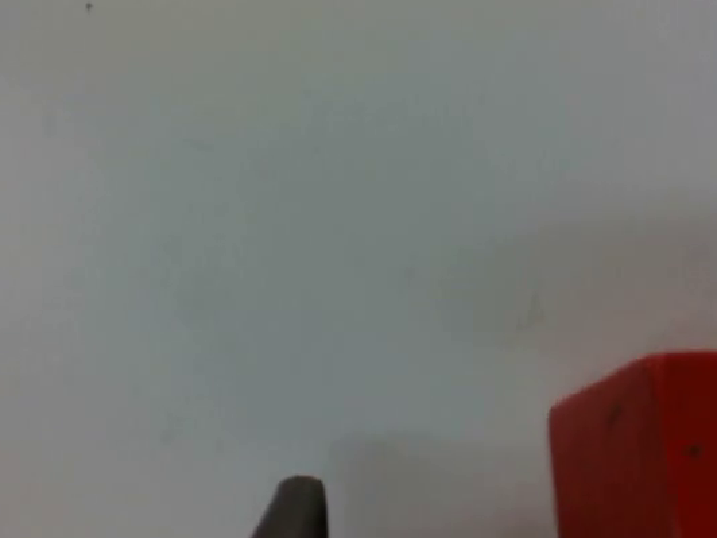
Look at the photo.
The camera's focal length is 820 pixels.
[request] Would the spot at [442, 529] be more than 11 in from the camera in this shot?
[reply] no
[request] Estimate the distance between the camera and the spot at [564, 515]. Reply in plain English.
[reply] About 5.5 in.
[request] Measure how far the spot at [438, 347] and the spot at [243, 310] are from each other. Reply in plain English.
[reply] Looks like 1.5 in.
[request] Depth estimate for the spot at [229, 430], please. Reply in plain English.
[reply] It's about 5.8 in away.
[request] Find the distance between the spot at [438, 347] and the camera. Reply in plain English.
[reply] About 6.1 in.
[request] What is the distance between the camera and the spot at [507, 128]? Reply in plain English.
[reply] About 6.7 in.
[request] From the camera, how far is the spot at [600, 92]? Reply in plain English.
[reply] Its depth is about 6.9 in.
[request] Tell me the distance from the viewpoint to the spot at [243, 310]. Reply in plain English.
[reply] The spot at [243, 310] sits about 6.1 in away.
